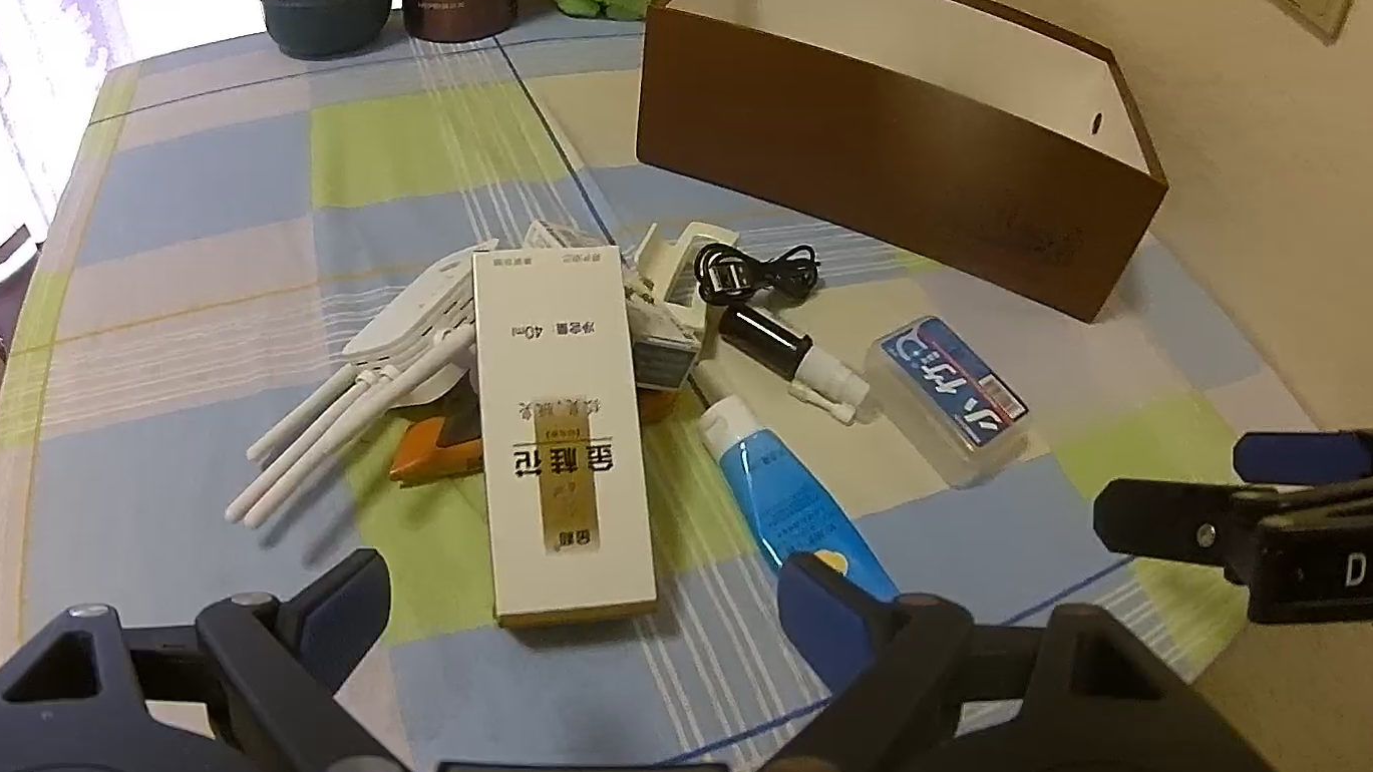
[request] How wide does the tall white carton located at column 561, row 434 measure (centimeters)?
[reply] Approximately 5.7 cm
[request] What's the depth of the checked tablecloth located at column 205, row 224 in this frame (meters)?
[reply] Approximately 0.441 m
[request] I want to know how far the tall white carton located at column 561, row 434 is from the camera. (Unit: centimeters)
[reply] Approximately 27.1 cm
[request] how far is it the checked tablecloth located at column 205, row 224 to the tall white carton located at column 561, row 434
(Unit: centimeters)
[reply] Approximately 32.1 cm
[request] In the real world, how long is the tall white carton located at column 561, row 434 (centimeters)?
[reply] Approximately 14.0 cm
